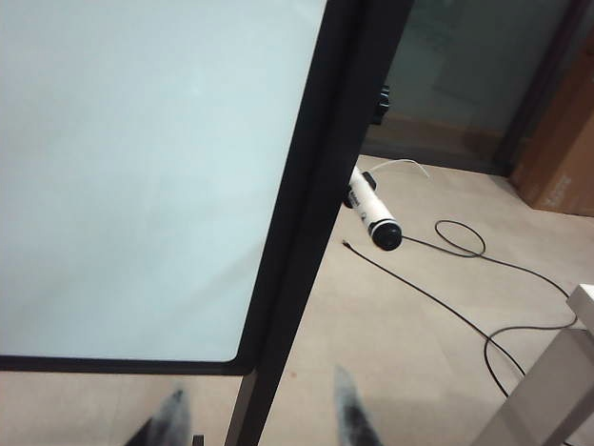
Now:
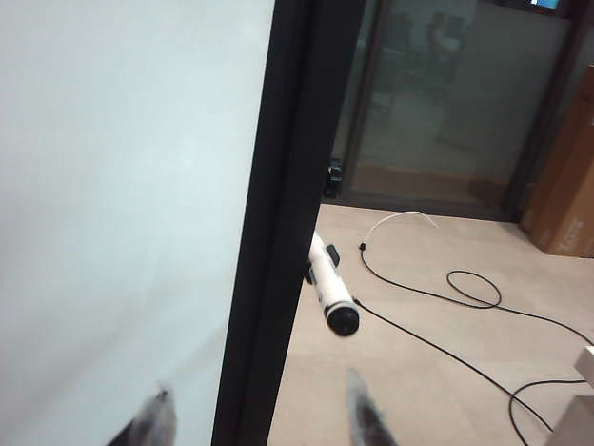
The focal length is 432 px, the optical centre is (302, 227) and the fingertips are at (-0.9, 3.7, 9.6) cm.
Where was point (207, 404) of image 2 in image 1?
[236, 317]
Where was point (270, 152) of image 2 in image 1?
[327, 72]
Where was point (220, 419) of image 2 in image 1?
[248, 331]
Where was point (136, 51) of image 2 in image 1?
out of view
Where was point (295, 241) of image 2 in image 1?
[341, 163]
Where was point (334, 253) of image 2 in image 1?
[370, 179]
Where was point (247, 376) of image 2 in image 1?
[277, 292]
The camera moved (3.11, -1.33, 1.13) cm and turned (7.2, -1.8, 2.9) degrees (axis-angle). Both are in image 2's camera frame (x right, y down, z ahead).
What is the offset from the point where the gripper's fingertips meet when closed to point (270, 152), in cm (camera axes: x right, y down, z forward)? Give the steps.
In image 1: (327, 72)
Lens distortion: small
Without the rotation = (327, 72) rotated by (-7.2, 1.8, -2.9) degrees = (333, 129)
Shift in x = 333 - 270 = 63 px
Pixels from centre = 333 - 302 = 31 px
Depth = (focal length * move right - pixels from centre * move ahead) / shift = (432 * 3.11 - 31 * 1.13) / 63 = (1343.52 - 35.03) / 63 = 1308.49 / 63 = 20.8 cm
Right of the camera = (x - centre x) * depth / focal length = (270 - 302) * 20.8 / 432 = -1.5 cm
Down from the camera = (y - centre y) * depth / focal length = (152 - 227) * 20.8 / 432 = -3.6 cm
Offset = (right, down, depth) - fingertips = (-1.5, -3.6, 20.8) - (-0.9, 3.7, 9.6) = (-0.6, -7.3, 11.2) cm
Between the fingers? no
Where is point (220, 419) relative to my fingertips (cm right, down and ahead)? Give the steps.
In image 1: (248, 331)
Lens distortion: small
Without the rotation = (248, 331) rotated by (-7.2, 1.8, -2.9) degrees = (267, 392)
Shift in x = 267 - 220 = 47 px
Pixels from centre = 267 - 302 = -35 px
Depth = (focal length * move right - pixels from centre * move ahead) / shift = (432 * 3.11 - (-35) * 1.13) / 47 = (1343.52 - (-39.55)) / 47 = 1383.07 / 47 = 29.4 cm
Right of the camera = (x - centre x) * depth / focal length = (220 - 302) * 29.4 / 432 = -5.6 cm
Down from the camera = (y - centre y) * depth / focal length = (419 - 227) * 29.4 / 432 = 13.1 cm
Offset = (right, down, depth) - fingertips = (-5.6, 13.1, 29.4) - (-0.9, 3.7, 9.6) = (-4.7, 9.4, 19.8) cm
Between the fingers? no
